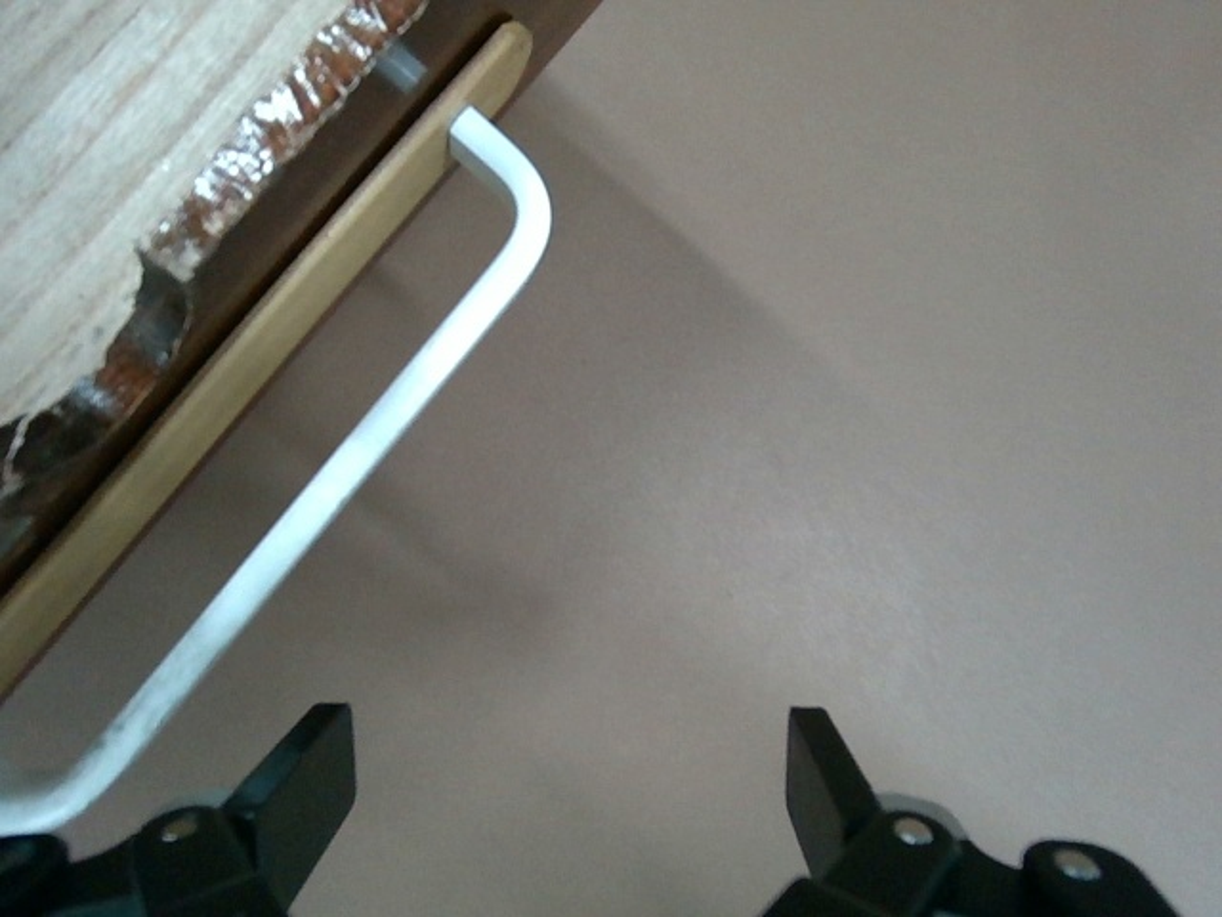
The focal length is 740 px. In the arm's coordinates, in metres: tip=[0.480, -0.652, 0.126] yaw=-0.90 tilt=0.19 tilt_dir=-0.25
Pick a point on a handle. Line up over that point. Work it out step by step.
Handle: at (35, 801)
Where the gripper would land: (542, 633)
Error right in the image ≈ -0.093 m
Error up in the image ≈ 0.006 m, after correcting for the viewing angle (in raw pixels, the point is below the landing spot)
Image right, in the arm's axes = (cos(yaw), sin(yaw)) = (cos(-0.90), sin(-0.90)) = (0.622, -0.783)
Image up, in the arm's axes = (-sin(yaw), cos(yaw)) = (0.783, 0.622)
Move = error right * image right + error up * image up = -0.093 * (0.622, -0.783) + 0.006 * (0.783, 0.622) = (-0.053, 0.077) m
New position = tip + move = (0.480, -0.652) + (-0.053, 0.077) = (0.427, -0.575) m
Distance to move = sqrt((-0.053)^2 + 0.077^2) = 0.093 m
Lined up to begin with (within 0.02 m)? 0.093 >= 0.02, so no
